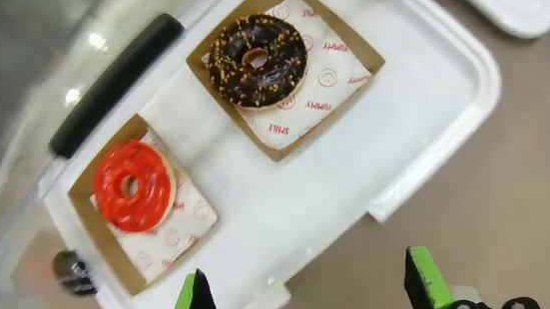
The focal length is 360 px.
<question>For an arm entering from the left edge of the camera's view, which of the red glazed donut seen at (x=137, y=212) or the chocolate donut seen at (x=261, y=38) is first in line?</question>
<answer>the red glazed donut</answer>
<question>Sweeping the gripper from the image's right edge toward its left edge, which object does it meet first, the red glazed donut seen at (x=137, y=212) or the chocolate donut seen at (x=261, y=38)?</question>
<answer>the chocolate donut</answer>
